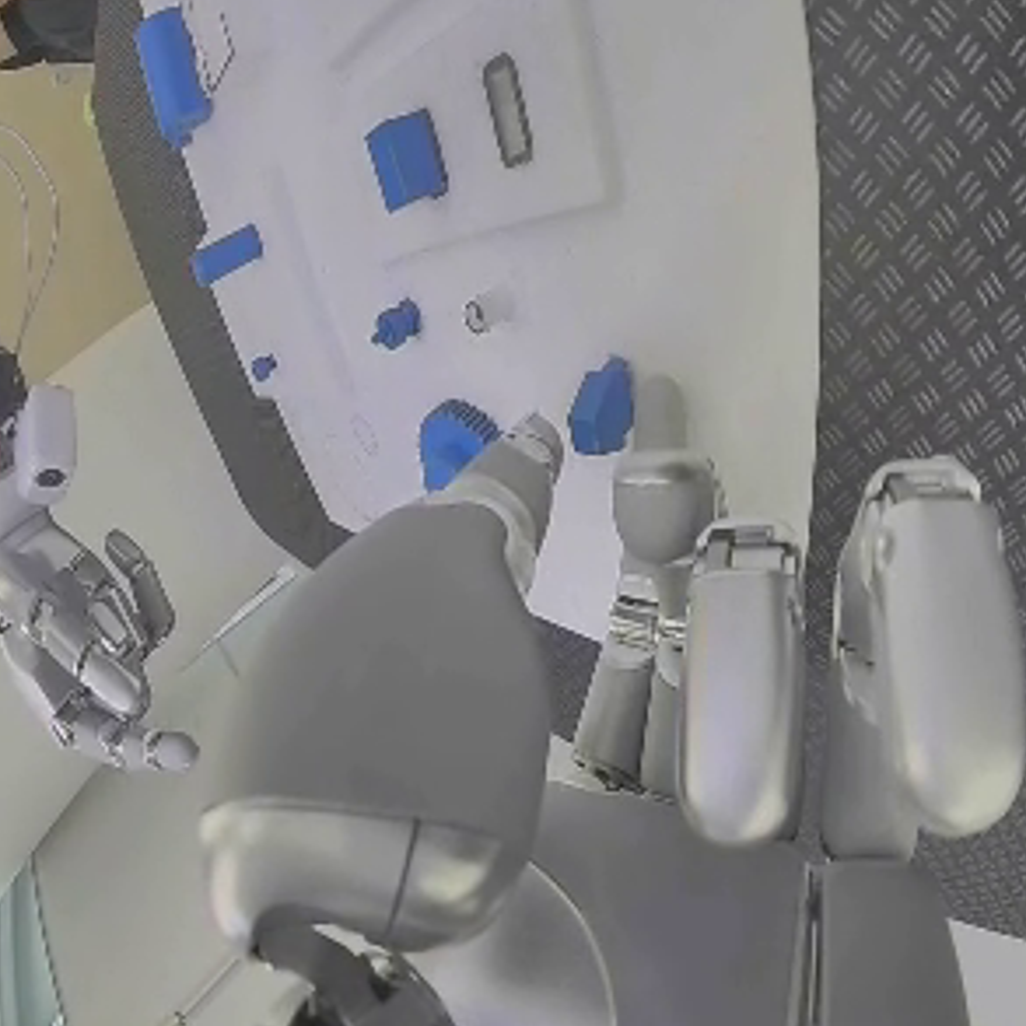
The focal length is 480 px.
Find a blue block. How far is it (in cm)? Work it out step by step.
Location: (404, 152)
Endpoints: (396, 120), (418, 198)
Apparent size = sqrt((418 - 396)**2 + (198 - 120)**2) = 81 px
Physical size ~ 2.1 cm
Distance from the camera = focal length * physical size / apparent size = 480 * 2.1 / 81 = 12.4 cm
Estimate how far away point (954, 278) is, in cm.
8.1
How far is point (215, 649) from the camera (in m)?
1.371
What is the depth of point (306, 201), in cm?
18.9
